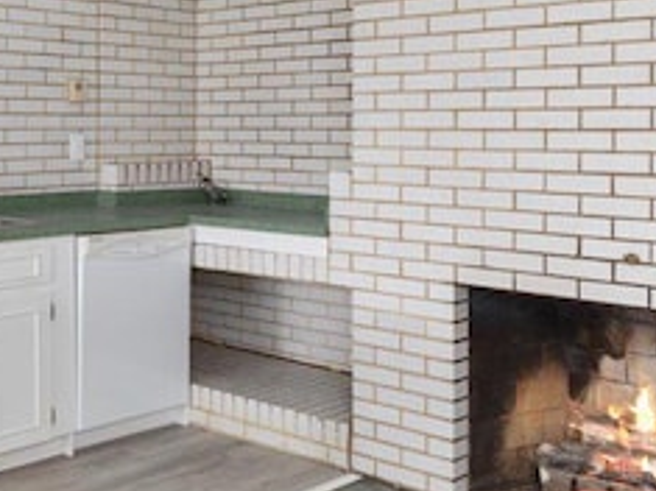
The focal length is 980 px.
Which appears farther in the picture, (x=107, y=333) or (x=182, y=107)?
(x=182, y=107)

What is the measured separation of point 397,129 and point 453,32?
42 cm

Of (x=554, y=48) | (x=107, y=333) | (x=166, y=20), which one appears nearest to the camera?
(x=554, y=48)

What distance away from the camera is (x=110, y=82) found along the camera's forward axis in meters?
4.71

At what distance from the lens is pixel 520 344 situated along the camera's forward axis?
3912 mm

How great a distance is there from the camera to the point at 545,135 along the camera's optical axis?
342cm

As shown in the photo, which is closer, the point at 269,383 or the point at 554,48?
the point at 554,48

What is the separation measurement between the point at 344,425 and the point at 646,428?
3.50 feet

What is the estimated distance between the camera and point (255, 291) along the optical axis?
16.8 feet

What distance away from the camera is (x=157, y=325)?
4239 mm

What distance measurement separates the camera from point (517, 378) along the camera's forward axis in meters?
3.93

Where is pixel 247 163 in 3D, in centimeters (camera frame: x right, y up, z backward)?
(-42, 42, -500)

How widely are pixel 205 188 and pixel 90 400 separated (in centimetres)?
147

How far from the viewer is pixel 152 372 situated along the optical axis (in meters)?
4.24

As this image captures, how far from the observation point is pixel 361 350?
3.92 m

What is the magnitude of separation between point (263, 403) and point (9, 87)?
1794 millimetres

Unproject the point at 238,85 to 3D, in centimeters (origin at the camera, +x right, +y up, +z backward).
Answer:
(-46, 83, -500)

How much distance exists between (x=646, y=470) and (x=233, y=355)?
2.06 m

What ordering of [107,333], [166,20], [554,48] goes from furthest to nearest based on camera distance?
[166,20] → [107,333] → [554,48]

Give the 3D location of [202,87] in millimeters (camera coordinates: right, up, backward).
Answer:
(-672, 843, -5166)

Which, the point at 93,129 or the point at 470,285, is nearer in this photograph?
the point at 470,285

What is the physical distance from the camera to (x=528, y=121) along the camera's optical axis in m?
3.45

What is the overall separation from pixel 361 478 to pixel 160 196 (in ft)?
5.88
